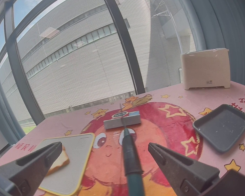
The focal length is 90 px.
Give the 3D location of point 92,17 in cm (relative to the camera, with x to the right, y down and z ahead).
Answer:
(-23.7, -72.5, 62.6)

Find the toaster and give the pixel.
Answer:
[206,68]

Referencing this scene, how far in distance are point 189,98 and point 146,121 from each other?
20.2cm

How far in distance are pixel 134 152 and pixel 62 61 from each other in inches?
39.39

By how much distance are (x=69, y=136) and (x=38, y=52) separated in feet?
3.607

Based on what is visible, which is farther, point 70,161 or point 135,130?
point 135,130

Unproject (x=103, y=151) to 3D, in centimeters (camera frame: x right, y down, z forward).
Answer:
(-4.0, 12.3, 19.2)

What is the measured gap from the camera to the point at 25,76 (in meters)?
0.811

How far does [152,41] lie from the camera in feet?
2.316

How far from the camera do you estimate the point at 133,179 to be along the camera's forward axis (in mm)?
86

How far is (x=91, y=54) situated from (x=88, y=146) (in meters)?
0.783

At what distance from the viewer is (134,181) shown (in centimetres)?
8.3

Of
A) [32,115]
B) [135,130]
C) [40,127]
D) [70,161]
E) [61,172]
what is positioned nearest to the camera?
[61,172]

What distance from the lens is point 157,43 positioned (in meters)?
0.712

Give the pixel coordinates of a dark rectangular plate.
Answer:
(221,126)

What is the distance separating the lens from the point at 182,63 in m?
0.348

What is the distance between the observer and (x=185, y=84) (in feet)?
1.215

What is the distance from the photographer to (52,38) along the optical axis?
674 mm

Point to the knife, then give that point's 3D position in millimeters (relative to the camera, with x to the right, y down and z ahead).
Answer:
(131, 166), at (14, 84, 100)
